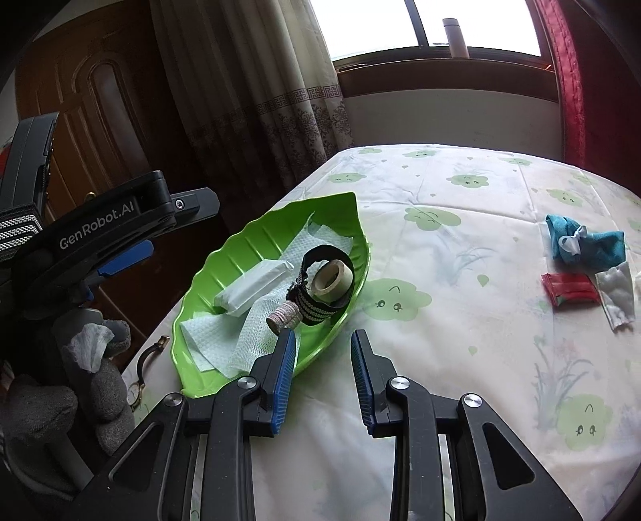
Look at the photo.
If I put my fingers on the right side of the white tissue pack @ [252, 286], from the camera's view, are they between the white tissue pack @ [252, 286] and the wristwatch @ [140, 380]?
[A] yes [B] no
B
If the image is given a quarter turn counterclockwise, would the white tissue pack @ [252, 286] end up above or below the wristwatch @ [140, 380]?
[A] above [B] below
A
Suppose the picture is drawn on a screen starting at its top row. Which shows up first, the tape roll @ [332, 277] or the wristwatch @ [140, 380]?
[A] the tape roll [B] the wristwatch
A
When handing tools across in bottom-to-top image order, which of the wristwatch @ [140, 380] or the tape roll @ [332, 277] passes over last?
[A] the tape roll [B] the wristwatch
A
